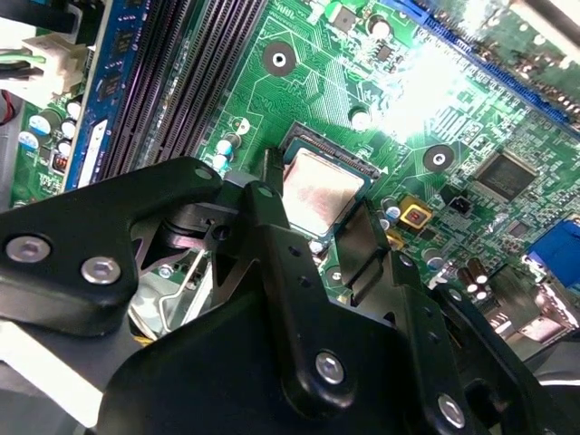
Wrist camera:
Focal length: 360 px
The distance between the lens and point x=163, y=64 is 13 cm.
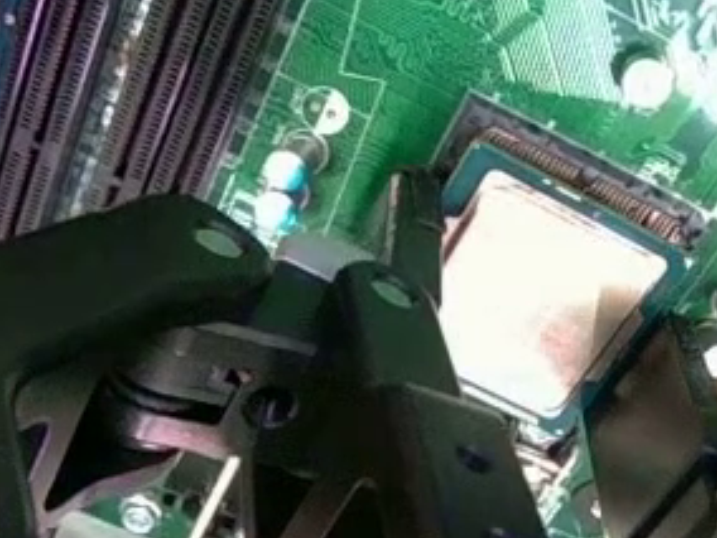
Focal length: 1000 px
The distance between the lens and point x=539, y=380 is 15 cm.
